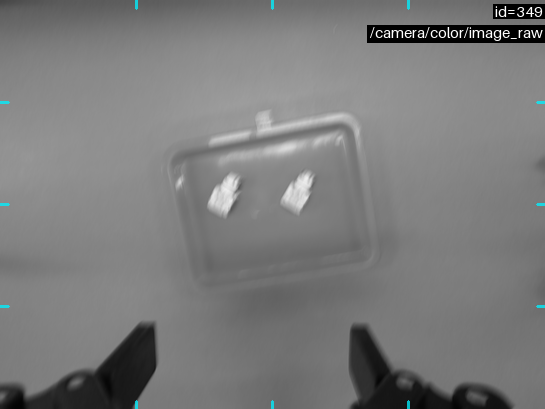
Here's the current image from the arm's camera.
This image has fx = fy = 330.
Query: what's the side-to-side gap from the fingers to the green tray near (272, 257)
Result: right: 0.6 cm
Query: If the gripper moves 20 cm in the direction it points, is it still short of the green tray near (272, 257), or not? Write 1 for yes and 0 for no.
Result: 1
